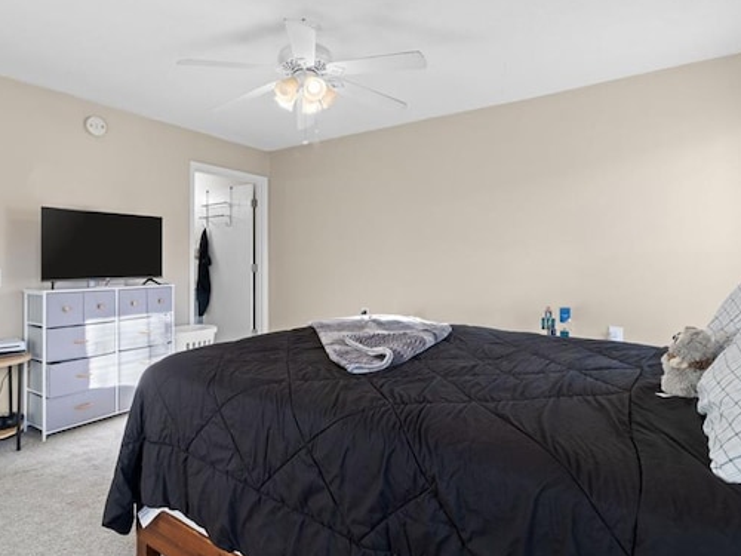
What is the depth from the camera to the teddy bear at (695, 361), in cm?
127.6
